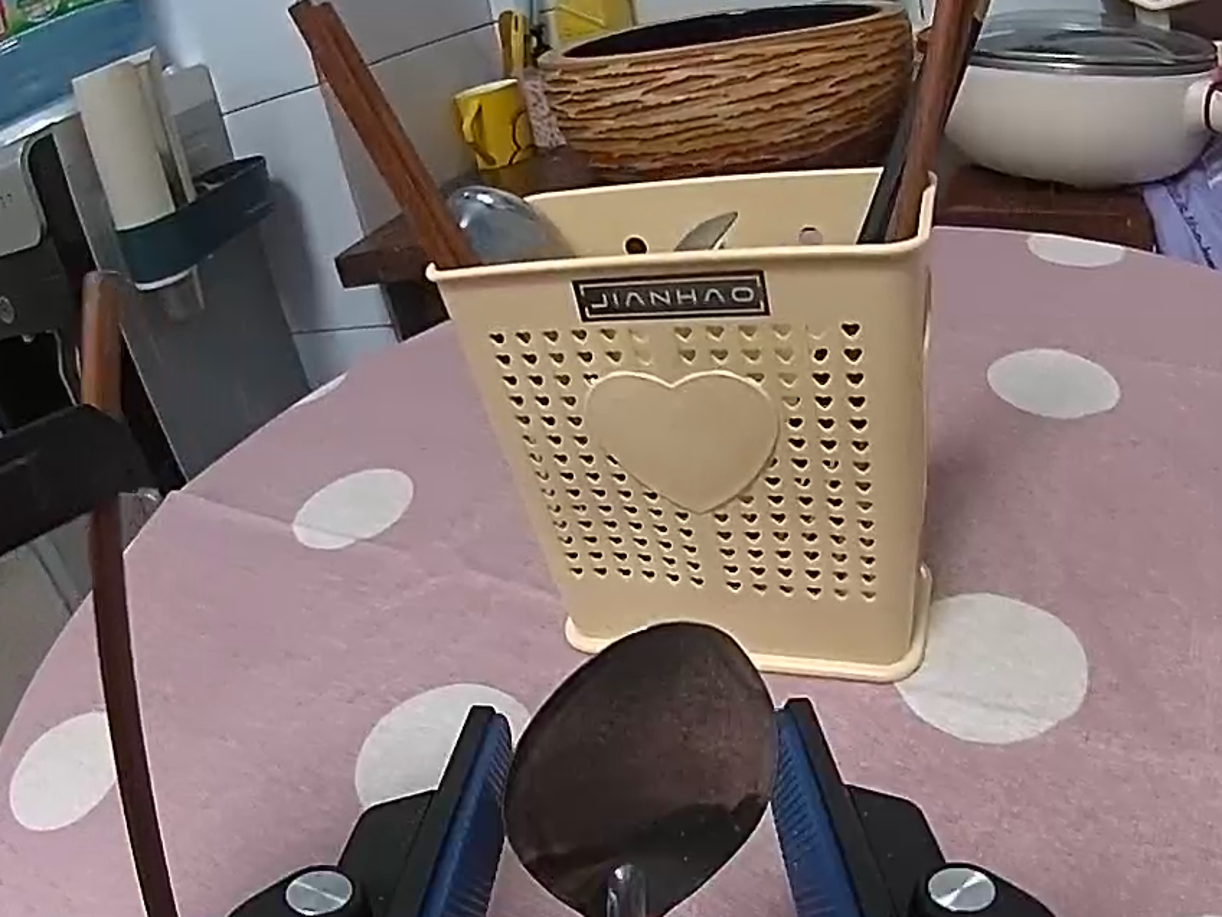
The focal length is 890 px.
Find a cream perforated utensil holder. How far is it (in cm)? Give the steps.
Pixel: (705, 421)
Opposite edges: (490, 421), (926, 425)
Apparent size = √((926 − 490)² + (425 − 421)²) = 436 px
Physical size ≈ 13.2 cm
Depth = focal length × physical size / apparent size = 890 × 13.2 / 436 = 26.9 cm
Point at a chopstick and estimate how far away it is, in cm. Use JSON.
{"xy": [337, 56], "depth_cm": 21.7}
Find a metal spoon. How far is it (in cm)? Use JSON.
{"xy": [641, 779], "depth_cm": 11.5}
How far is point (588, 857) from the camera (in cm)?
11.3
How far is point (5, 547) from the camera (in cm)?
11.8
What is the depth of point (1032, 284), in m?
0.515
